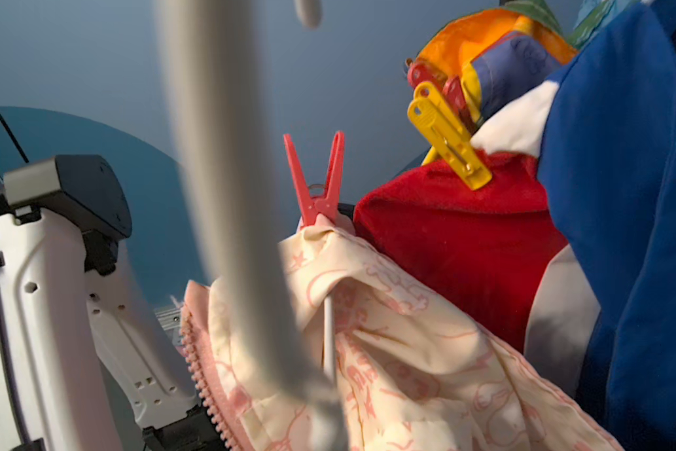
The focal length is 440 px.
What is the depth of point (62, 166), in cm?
25.3
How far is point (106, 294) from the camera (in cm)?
31.5
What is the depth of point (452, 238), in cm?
27.1
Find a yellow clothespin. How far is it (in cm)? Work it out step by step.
Location: (430, 115)
Endpoints: (413, 99), (475, 189)
Size in the image = sqrt((475 - 413)^2 + (189 - 99)^2) = 109 px
Actual size: about 5.7 cm
Depth = focal length * actual size / size in the image = 440 * 5.7 / 109 = 23.0 cm
